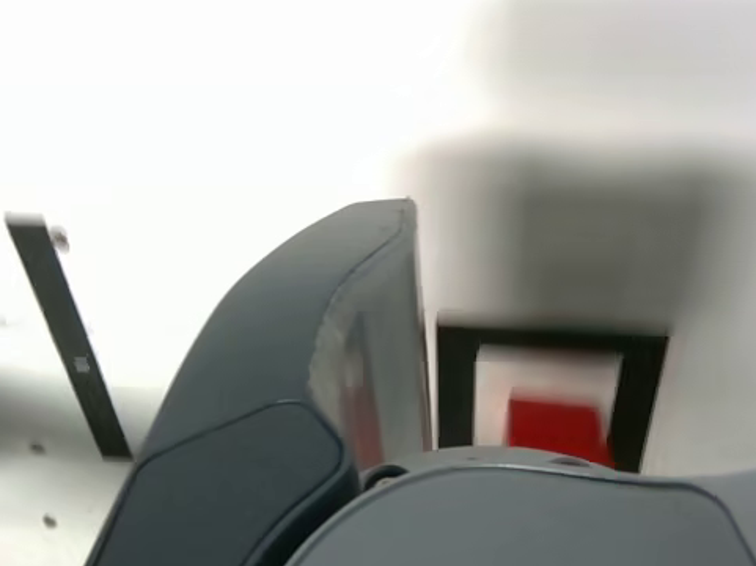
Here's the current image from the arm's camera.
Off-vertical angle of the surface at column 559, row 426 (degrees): 14
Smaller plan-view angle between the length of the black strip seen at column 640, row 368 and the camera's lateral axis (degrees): 87
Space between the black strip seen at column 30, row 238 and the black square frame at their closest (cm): 17.1
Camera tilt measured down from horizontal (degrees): 57
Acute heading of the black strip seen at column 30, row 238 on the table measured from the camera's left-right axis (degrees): 85
